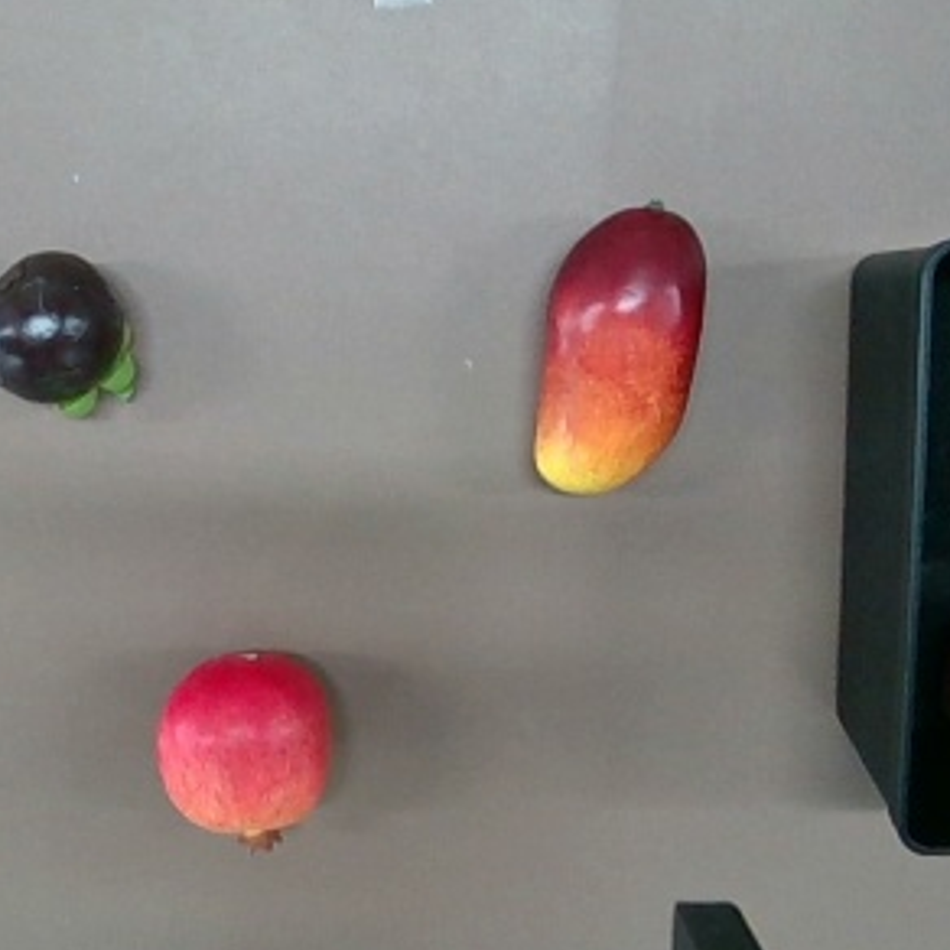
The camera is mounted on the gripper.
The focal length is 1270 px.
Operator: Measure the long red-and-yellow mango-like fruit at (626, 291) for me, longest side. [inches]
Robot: 4.5 in
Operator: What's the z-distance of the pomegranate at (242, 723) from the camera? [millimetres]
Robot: 523 mm
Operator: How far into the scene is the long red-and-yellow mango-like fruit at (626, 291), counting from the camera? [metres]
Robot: 0.495 m
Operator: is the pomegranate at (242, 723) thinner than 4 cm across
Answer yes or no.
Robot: No
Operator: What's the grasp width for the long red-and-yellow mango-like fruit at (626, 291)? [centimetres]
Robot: 5.8 cm
